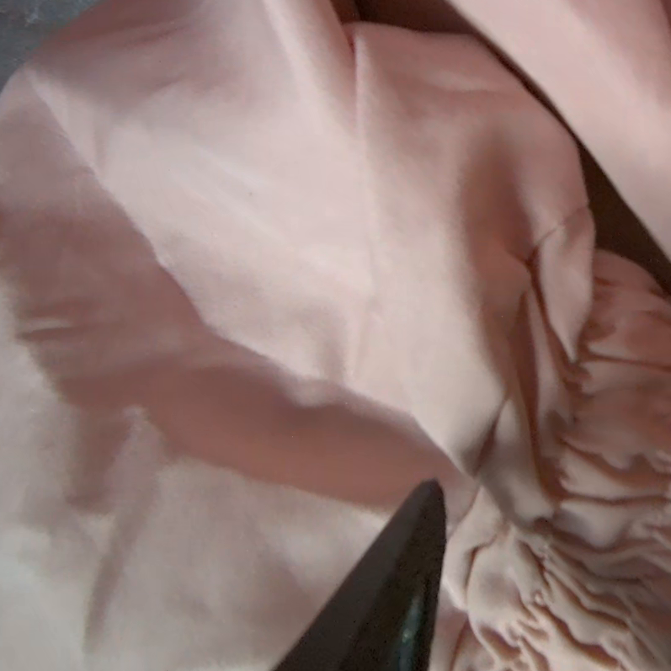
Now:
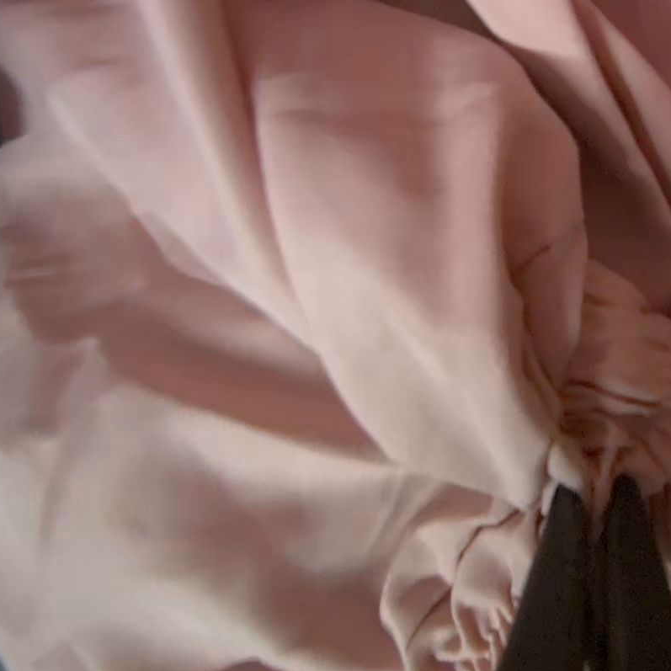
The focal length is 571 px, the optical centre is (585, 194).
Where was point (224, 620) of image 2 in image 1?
out of view
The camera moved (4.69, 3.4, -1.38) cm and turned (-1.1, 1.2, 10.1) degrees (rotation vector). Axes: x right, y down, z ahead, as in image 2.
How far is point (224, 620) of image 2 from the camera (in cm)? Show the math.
In image 1: out of view, so can't triangulate
Depth ≈ 12.2 cm
